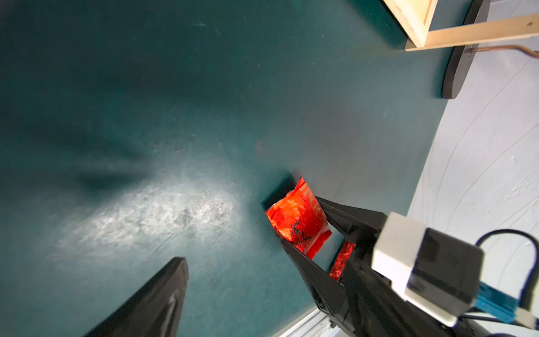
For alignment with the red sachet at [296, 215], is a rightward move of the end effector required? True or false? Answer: true
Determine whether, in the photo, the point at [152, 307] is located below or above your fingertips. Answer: below
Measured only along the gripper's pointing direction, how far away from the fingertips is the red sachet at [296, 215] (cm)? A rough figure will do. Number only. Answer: 9
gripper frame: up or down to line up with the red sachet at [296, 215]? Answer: down
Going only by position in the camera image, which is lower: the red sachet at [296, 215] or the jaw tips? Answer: the jaw tips
